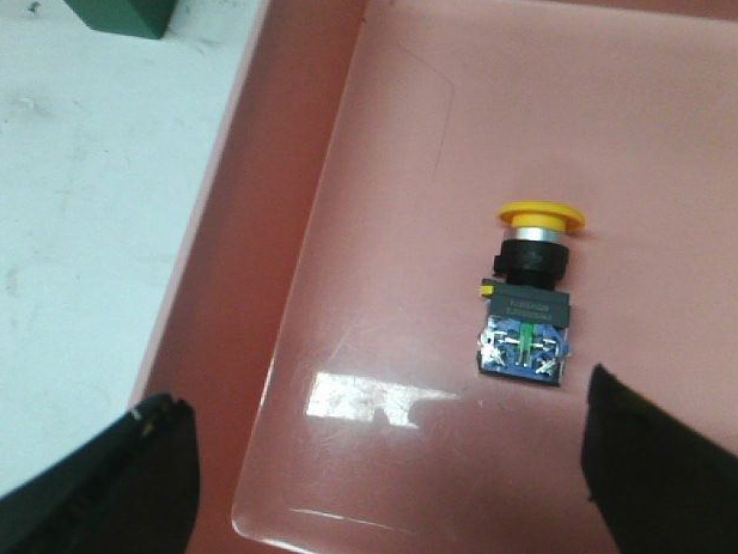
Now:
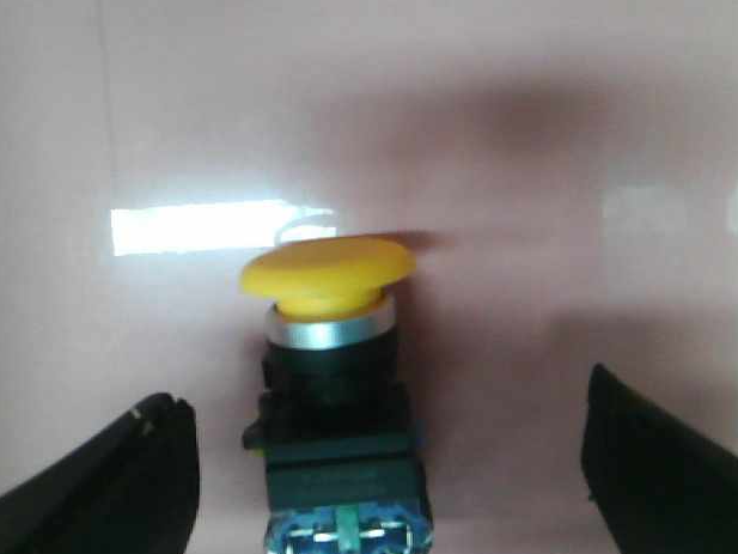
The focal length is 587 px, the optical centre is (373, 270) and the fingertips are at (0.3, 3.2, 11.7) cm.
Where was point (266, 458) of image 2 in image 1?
[493, 291]
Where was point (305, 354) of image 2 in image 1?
[522, 242]
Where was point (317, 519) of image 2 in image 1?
[511, 327]
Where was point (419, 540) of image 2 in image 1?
[562, 353]
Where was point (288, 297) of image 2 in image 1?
[520, 210]
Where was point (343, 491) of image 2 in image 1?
[529, 313]
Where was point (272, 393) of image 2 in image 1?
[497, 272]
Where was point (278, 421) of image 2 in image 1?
[497, 278]
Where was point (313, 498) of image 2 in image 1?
[513, 313]
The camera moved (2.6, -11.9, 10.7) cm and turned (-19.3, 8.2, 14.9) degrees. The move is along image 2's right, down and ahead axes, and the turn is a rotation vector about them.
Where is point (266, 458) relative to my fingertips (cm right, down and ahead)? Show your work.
Match in image 1: (493, 291)
Lens distortion: small
With the camera's turn undone = (493, 291) rotated by (19.3, -8.2, -14.9) degrees = (387, 69)
Parallax in y = 69 - 458 = -389 px
Pixels from centre = 69 - 270 = -201 px
Depth = (focal length × move down - pixels from centre × move ahead) / parallax = (587 × (-11.9) - (-201) × 10.7) / (-389) = (-6985.3 - (-2150.7)) / (-389) = -4834.6 / (-389) = 12.4 cm
Right of the camera = (x - centre x) × depth / focal length = (266 - 373) × 12.4 / 587 = -2.3 cm
Down from the camera = (y - centre y) × depth / focal length = (458 - 270) × 12.4 / 587 = 4.0 cm
From the fingertips = (right, down, depth) - fingertips = (-2.3, 4.0, 12.4) - (0.3, 3.2, 11.7) = (-2.6, 0.8, 0.7) cm
If I closed now, would that point be between the fingertips? maybe
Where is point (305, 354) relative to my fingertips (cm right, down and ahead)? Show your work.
Match in image 1: (522, 242)
Lens distortion: small
With the camera's turn undone = (522, 242) rotated by (19.3, -8.2, -14.9) degrees = (405, 8)
Parallax in y = 8 - 354 = -346 px
Pixels from centre = 8 - 270 = -262 px
Depth = (focal length × move down - pixels from centre × move ahead) / parallax = (587 × (-11.9) - (-262) × 10.7) / (-346) = (-6985.3 - (-2803.4)) / (-346) = -4181.9 / (-346) = 12.1 cm
Right of the camera = (x - centre x) × depth / focal length = (305 - 373) × 12.1 / 587 = -1.4 cm
Down from the camera = (y - centre y) × depth / focal length = (354 - 270) × 12.1 / 587 = 1.7 cm
From the fingertips = (right, down, depth) - fingertips = (-1.4, 1.7, 12.1) - (0.3, 3.2, 11.7) = (-1.7, -1.5, 0.4) cm
If I closed now, would that point be between the fingertips? maybe
